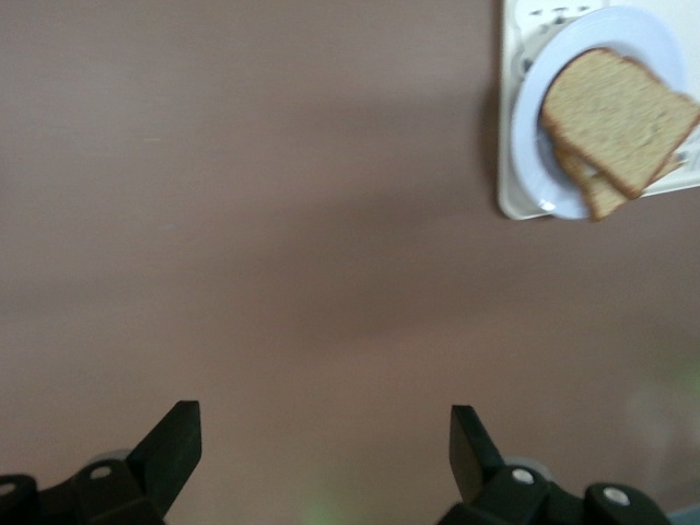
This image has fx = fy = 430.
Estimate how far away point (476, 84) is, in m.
0.461
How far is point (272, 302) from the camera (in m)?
0.487
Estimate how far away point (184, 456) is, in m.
0.136
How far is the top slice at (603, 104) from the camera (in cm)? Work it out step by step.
True size: about 14.7 cm
Endpoints: (561, 71), (669, 156)
Size in pixels = sqrt((669 - 561)^2 + (156 - 71)^2) = 137 px
Distance from the camera = focal length * true size / size in pixels = 430 * 14.7 / 137 = 46.1 cm
